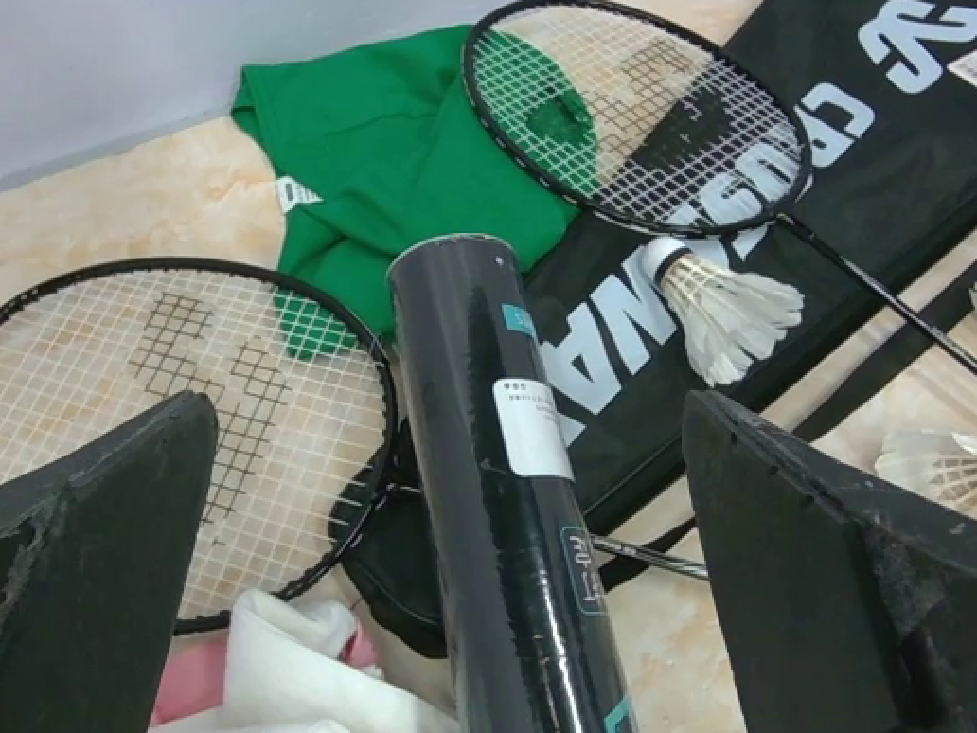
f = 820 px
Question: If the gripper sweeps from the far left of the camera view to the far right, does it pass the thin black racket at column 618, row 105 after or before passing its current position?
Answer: after

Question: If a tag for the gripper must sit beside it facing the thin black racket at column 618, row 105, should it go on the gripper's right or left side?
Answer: right

